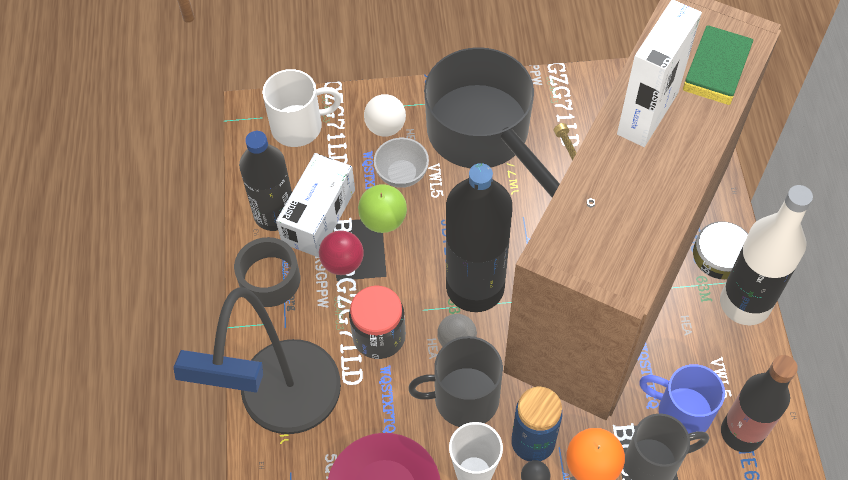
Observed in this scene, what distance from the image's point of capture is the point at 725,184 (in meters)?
1.805

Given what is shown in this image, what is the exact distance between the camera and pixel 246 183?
1.675m

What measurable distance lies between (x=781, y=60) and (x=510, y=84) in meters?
1.076

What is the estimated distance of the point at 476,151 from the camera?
5.844 feet

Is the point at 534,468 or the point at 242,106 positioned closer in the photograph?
the point at 534,468

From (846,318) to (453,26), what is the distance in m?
1.201

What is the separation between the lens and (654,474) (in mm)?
1516

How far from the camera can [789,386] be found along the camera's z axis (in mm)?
1638

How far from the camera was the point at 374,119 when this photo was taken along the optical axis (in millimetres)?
1811

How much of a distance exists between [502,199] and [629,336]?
0.821ft

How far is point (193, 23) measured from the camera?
276.0 cm

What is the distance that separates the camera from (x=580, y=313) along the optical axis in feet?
4.564

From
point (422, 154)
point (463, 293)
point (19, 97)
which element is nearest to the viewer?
point (463, 293)

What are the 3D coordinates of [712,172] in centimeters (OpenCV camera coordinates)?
(35.7, -8.4, 142.8)

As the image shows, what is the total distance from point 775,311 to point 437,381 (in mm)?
530

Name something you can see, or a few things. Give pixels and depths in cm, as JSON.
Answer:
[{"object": "ball", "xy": [455, 328], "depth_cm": 162.9}, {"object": "box", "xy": [316, 204], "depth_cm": 171.7}]

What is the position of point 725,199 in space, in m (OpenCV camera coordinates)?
(0.468, -0.063, 1.792)
